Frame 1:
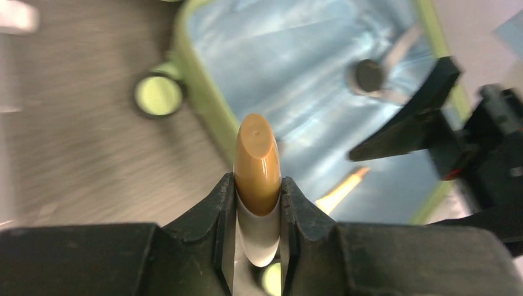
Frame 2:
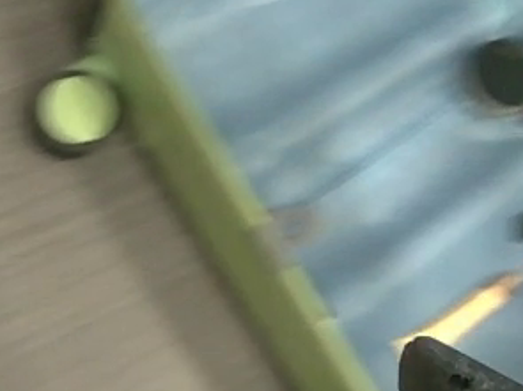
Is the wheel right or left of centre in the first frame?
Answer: Left
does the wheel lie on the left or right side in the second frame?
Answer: Left
